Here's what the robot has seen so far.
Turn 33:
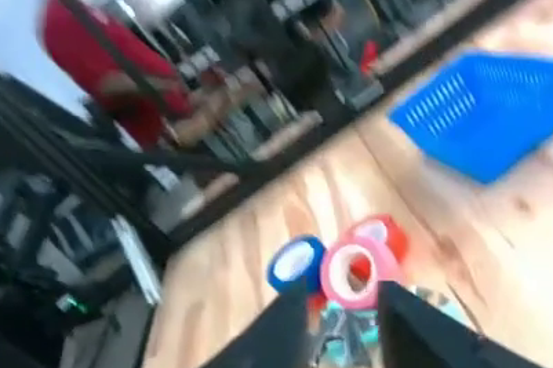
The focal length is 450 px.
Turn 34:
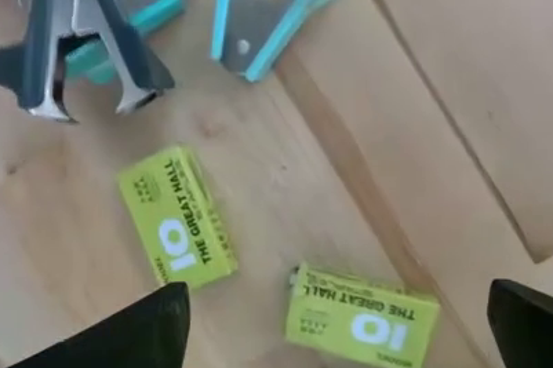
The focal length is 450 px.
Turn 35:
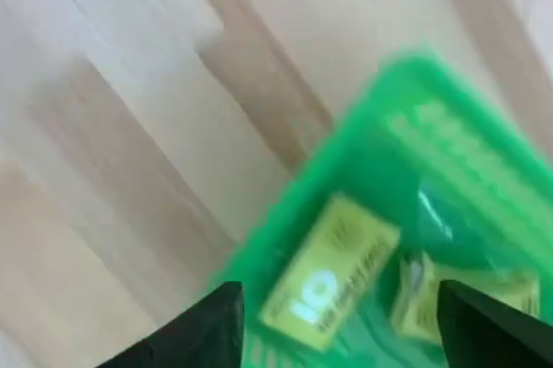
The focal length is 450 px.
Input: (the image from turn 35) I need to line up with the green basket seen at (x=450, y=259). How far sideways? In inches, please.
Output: right by 1.7 in
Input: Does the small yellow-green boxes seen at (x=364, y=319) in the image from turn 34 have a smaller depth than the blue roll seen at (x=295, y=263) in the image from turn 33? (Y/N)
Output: Y
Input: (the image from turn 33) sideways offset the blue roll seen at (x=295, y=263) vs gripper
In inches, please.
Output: left by 1.0 in
